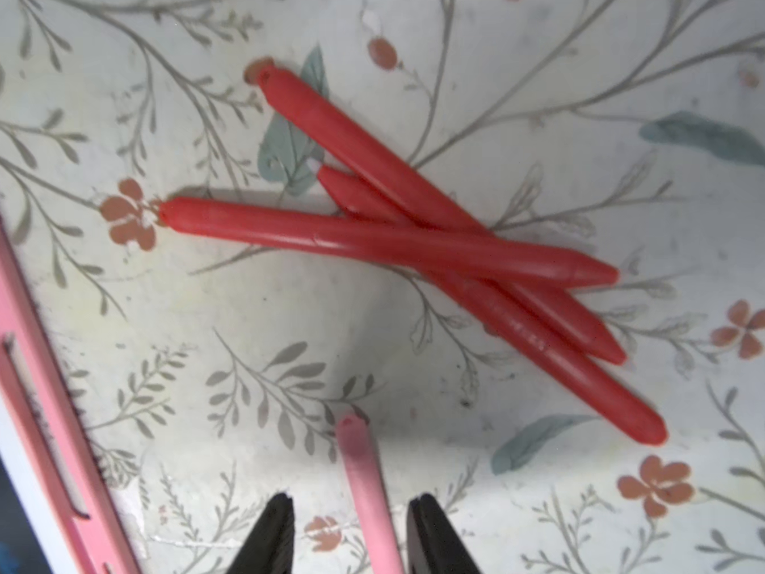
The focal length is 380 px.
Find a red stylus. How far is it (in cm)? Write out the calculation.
Pixel: (424, 249)
Endpoints: (158, 211), (618, 275)
Size in the image = √((618 − 158)² + (275 − 211)²) = 464 px
Real size ≈ 11.4 cm
Depth = focal length × real size / size in the image = 380 × 11.4 / 464 = 9.3 cm
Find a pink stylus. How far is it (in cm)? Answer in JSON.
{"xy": [352, 434], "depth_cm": 11.1}
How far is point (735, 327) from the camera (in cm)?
9.9
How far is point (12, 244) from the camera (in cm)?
10.8
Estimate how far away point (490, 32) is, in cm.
9.0
